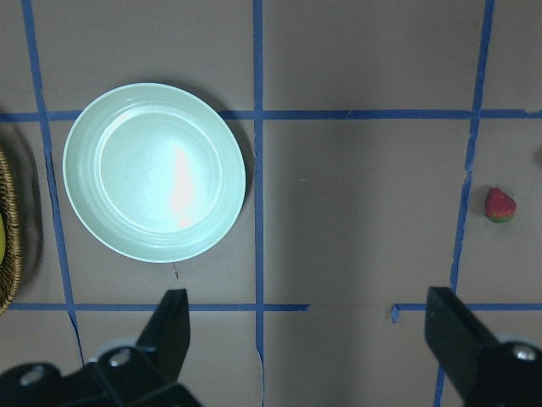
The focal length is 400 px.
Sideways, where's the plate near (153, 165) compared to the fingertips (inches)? 6.2 inches left
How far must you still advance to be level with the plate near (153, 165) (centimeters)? 29.2 centimeters
